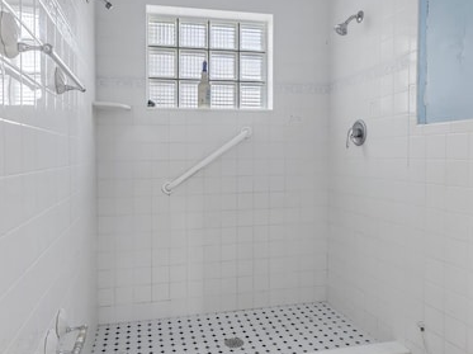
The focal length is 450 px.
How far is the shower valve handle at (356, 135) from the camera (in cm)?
276.0
